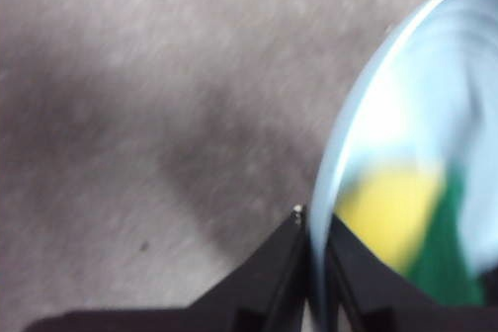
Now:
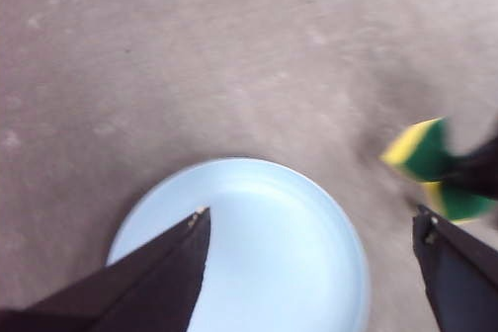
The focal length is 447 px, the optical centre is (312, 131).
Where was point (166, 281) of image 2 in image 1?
on the gripper
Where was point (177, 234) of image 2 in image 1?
on the gripper
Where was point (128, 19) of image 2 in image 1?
out of view
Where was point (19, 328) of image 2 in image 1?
on the gripper
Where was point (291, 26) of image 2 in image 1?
out of view
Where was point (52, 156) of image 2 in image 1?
out of view
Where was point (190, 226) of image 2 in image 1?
on the gripper
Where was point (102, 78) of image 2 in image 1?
out of view
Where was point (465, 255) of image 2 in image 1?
on the gripper
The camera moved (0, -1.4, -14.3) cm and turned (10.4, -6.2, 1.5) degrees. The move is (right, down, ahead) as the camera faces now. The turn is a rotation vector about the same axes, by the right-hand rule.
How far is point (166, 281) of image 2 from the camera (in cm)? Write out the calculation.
Match in image 1: it moves with the camera, so can't triangulate
Depth ~ 9.9 cm
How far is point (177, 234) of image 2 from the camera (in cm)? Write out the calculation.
Match in image 1: it moves with the camera, so can't triangulate
Depth ~ 11.0 cm
